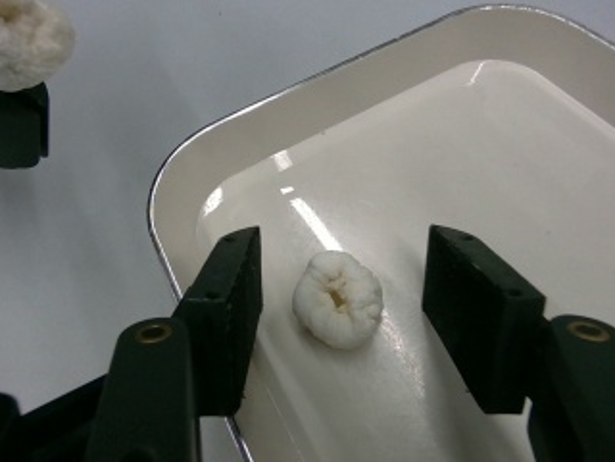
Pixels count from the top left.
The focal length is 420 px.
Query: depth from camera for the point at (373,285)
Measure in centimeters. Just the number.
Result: 10.4
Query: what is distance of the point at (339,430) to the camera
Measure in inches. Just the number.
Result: 3.8
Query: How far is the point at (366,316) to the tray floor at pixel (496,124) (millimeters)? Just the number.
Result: 85
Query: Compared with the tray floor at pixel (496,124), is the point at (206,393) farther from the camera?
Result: No.
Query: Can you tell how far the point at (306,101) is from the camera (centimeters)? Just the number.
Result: 13.6
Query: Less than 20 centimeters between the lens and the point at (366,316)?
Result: Yes.
